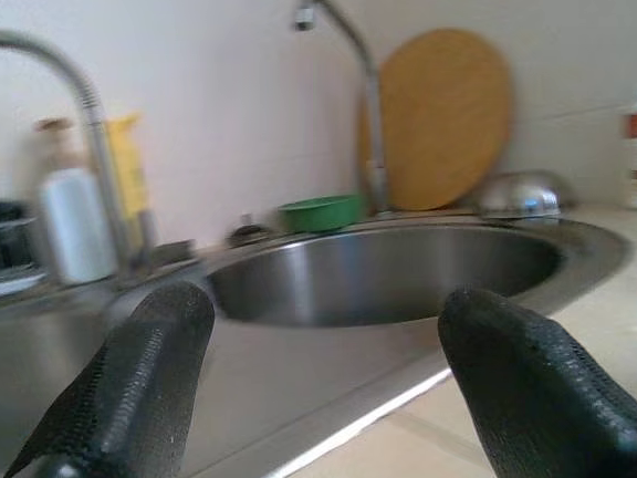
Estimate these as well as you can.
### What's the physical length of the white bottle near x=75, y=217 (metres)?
0.135m

